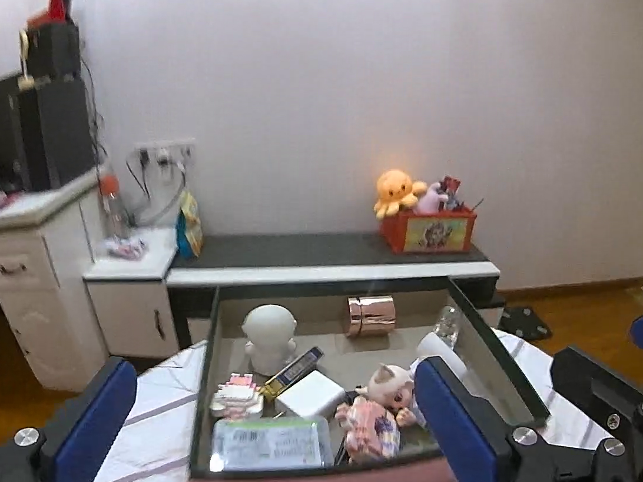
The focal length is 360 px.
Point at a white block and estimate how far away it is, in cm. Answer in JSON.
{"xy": [313, 394], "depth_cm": 28.6}
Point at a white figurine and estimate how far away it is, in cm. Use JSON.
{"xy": [270, 337], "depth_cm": 31.5}
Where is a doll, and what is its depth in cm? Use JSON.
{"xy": [380, 395], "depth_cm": 26.3}
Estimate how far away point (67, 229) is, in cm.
99.0
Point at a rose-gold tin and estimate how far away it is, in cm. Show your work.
Location: (369, 315)
Opposite edges: (369, 296), (371, 336)
Size in the image = √((371 - 369)² + (336 - 296)²) = 40 px
Real size ≈ 4.3 cm
Distance from the camera = focal length · real size / size in the image = 360 · 4.3 / 40 = 38.7 cm
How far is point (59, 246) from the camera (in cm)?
94.5
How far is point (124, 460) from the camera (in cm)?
24.5
